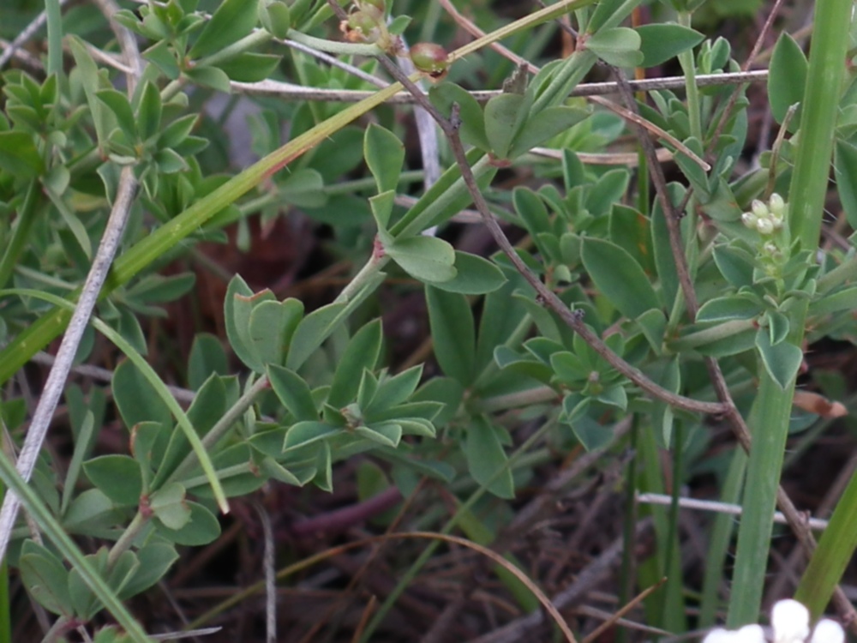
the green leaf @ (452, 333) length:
2 centimeters
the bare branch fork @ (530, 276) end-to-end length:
8 centimeters
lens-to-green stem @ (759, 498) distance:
25 centimeters
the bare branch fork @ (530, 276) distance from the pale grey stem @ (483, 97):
4 centimeters
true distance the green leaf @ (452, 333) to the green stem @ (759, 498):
8 centimeters
